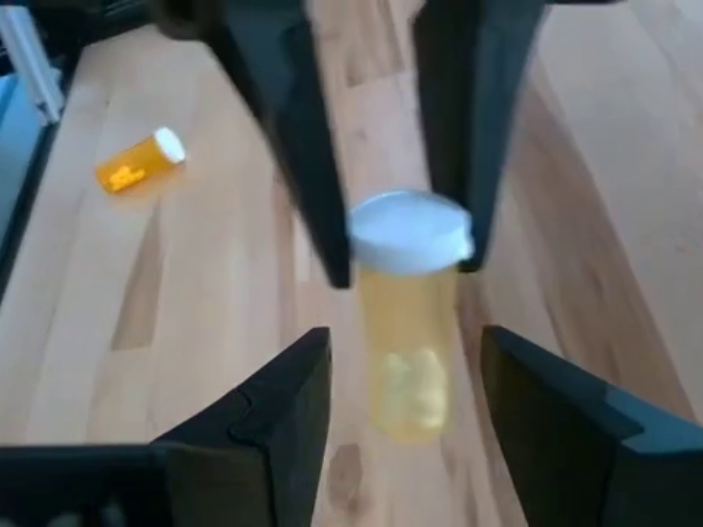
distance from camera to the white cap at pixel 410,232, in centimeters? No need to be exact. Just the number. 10
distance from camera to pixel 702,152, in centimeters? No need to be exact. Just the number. 24
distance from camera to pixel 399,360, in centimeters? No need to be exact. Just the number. 11
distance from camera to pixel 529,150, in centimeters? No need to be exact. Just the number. 27
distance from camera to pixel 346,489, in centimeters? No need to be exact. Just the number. 22
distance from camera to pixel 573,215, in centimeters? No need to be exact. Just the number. 25
